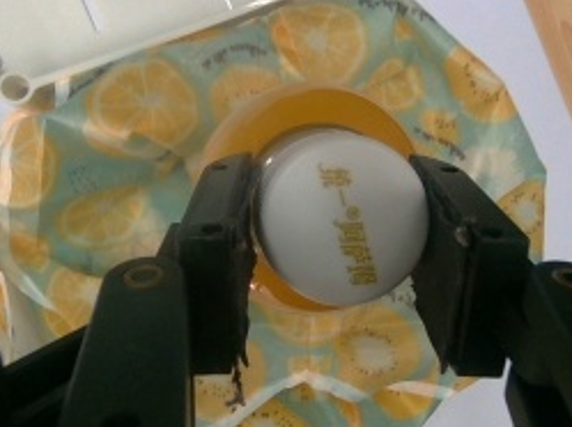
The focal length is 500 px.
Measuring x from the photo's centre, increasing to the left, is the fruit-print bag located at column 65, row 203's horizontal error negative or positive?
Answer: positive
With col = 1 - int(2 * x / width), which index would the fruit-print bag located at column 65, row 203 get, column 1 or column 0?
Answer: column 1
